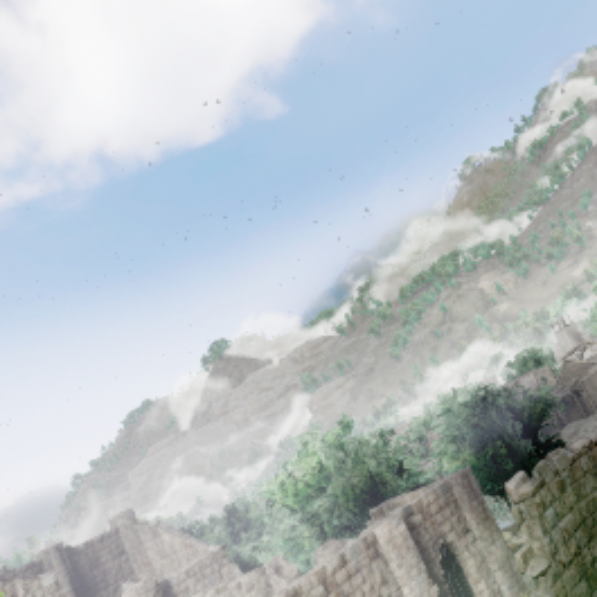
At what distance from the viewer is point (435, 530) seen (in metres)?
29.1

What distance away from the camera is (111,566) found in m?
51.5

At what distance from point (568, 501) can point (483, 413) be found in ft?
72.5

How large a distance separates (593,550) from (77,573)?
42110 millimetres

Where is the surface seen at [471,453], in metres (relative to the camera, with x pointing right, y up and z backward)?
(9.37, -8.35, -37.04)

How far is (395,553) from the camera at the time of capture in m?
27.1

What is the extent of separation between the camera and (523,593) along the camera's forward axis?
29.8 m

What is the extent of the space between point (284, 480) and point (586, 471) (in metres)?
37.1

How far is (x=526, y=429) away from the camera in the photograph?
123ft

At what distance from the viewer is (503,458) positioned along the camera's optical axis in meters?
37.0

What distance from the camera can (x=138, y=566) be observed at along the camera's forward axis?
52.1m

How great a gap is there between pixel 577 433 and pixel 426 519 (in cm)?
5022

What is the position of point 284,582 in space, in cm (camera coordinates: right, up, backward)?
(-38, -1585, -4067)

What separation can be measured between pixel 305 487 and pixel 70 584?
1565 centimetres

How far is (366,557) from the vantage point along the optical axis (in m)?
26.7

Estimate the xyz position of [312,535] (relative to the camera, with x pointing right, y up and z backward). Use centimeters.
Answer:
(125, -1517, -4635)

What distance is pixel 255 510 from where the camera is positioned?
7123 centimetres
